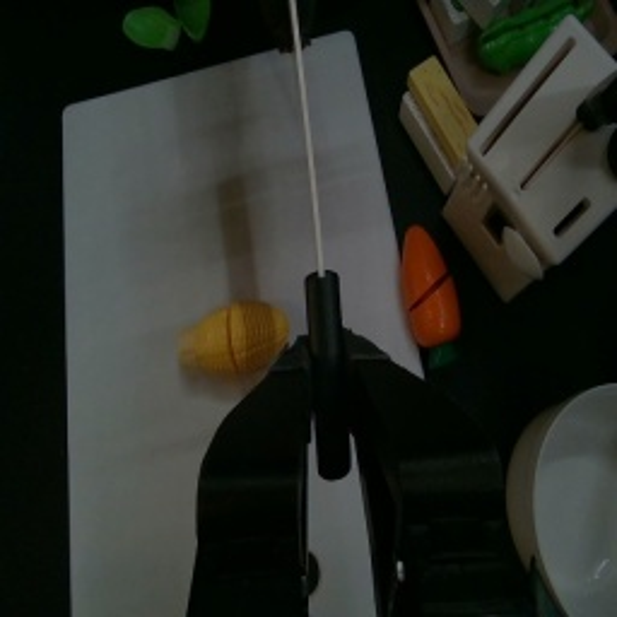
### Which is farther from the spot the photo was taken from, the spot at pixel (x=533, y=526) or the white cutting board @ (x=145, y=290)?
The white cutting board @ (x=145, y=290)

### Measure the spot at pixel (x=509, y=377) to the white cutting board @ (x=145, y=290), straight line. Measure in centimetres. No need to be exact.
Around 29 centimetres

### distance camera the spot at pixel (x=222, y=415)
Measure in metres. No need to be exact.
Around 0.29 metres

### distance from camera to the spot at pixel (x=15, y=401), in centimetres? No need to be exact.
Around 30 centimetres

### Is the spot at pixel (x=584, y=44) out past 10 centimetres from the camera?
Yes

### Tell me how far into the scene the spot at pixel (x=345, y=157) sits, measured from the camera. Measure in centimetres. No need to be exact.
Around 32 centimetres

